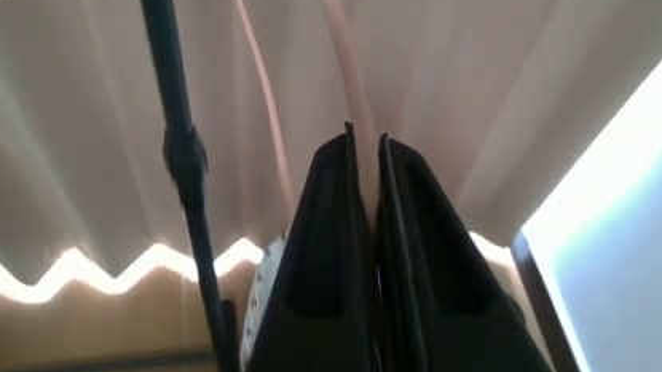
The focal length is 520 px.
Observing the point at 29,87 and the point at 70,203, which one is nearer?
the point at 29,87

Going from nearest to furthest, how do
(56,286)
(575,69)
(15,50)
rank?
(15,50)
(575,69)
(56,286)

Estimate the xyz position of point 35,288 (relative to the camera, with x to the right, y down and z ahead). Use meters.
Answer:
(-0.608, 0.210, 1.060)

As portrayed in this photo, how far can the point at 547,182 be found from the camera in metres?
1.050

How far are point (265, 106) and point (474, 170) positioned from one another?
0.458m

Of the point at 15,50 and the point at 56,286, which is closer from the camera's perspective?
the point at 15,50

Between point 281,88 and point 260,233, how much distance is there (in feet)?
1.409

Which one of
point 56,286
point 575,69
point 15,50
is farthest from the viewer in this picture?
point 56,286

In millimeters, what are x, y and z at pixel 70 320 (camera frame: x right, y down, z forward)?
(-523, 269, 1037)

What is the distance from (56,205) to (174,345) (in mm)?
357

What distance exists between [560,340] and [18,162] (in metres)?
1.095

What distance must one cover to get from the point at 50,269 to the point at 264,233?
0.446 metres

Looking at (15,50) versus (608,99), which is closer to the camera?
(15,50)

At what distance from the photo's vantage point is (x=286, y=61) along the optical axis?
81.9 centimetres

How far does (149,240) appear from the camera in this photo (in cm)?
109.2

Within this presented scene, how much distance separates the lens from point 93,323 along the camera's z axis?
1.041m

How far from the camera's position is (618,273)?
0.938 m

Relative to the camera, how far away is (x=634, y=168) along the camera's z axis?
0.872 metres

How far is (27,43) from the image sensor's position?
0.662m

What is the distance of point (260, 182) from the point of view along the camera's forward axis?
1066 mm

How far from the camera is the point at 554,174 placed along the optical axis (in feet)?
3.375

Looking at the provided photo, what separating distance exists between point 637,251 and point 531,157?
250 mm

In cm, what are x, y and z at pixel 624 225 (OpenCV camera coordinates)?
(51.6, 7.0, 91.2)
